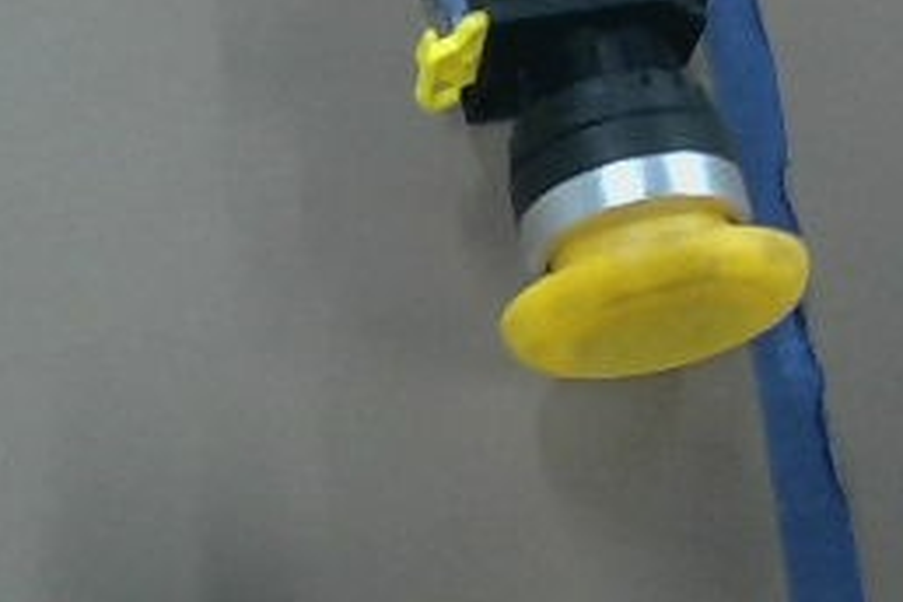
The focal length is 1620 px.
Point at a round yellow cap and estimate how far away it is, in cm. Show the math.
Position in the image: (666, 285)
Opposite edges: (502, 317), (807, 256)
Size in the image = sqrt((807 - 502)^2 + (317 - 256)^2) = 311 px
True size: about 3.6 cm
Depth = focal length * true size / size in the image = 1620 * 3.6 / 311 = 18.8 cm
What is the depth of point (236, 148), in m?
0.23
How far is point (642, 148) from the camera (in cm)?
19.6
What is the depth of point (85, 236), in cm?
22.7
